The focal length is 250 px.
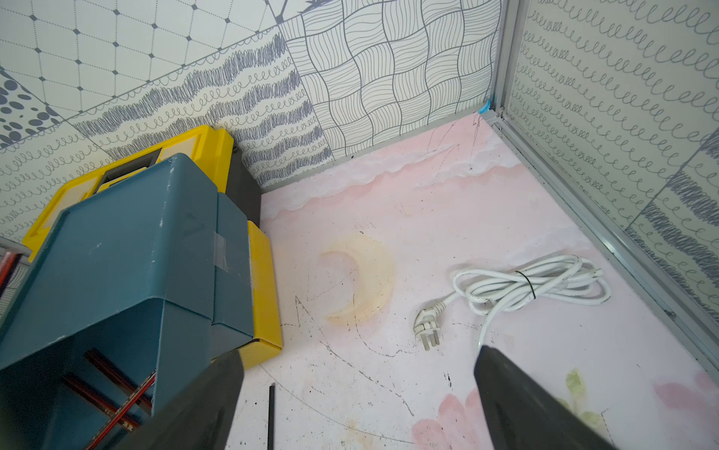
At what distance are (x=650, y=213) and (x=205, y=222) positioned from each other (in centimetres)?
59.3

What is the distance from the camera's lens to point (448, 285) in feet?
1.23

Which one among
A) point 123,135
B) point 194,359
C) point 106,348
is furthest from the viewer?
point 123,135

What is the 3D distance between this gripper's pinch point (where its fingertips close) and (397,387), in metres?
0.28

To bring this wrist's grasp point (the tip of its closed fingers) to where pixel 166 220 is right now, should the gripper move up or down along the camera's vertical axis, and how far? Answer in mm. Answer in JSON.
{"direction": "up", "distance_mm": 51}

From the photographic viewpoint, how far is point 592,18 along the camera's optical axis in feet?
1.12

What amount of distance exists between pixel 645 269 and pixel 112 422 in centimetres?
61.9

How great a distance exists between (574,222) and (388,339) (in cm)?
31.8

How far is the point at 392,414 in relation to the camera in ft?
1.01

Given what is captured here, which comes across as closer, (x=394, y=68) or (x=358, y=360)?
(x=358, y=360)

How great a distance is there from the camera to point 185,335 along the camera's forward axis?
0.22 meters

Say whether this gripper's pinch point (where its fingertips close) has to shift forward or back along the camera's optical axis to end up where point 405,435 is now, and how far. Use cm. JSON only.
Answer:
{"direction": "forward", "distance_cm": 19.9}

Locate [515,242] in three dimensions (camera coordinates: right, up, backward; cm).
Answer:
(24.0, -3.1, -37.9)

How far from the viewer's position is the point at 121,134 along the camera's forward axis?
1.588 ft

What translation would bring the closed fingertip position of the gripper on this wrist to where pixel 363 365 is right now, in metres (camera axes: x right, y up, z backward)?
(0.009, -0.136, -0.252)

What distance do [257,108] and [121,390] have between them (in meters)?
0.44

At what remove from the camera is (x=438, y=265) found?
39.3 centimetres

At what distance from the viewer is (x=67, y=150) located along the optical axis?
0.49 meters

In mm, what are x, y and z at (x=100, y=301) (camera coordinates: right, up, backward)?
(-229, -68, -225)

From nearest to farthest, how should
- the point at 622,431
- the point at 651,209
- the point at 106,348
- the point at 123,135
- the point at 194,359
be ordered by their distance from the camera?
the point at 194,359, the point at 622,431, the point at 106,348, the point at 651,209, the point at 123,135

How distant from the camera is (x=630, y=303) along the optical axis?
0.990ft

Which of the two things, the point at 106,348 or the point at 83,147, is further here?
the point at 83,147

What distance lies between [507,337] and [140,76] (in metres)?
0.67

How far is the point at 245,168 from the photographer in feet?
1.93

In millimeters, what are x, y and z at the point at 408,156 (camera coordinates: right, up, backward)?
(113, 126, -540)

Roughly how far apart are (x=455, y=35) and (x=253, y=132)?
438 mm
